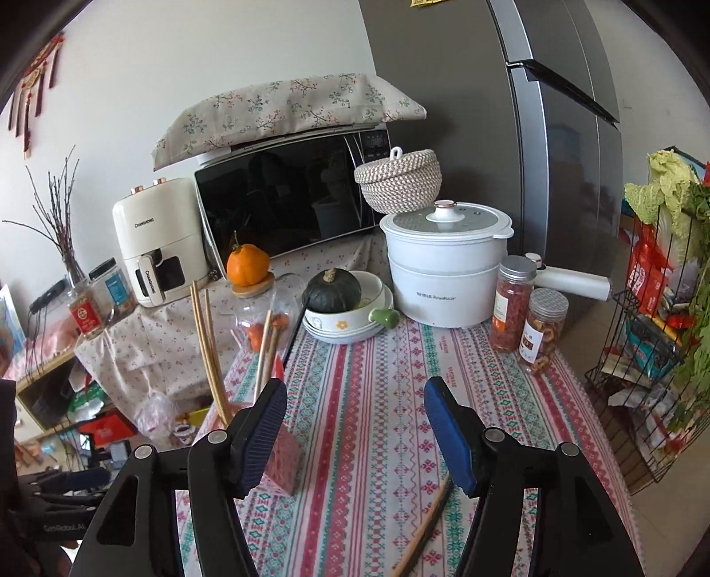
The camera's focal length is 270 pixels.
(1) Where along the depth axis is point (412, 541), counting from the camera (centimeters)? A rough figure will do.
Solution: approximately 20 cm
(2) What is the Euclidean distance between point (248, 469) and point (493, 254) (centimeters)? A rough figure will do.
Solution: approximately 42 cm
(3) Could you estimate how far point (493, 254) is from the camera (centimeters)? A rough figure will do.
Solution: approximately 38 cm
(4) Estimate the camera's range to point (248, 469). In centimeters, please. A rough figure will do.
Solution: approximately 7 cm
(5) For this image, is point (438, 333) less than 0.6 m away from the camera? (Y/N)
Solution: Y
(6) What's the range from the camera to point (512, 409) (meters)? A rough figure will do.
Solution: approximately 0.31 m
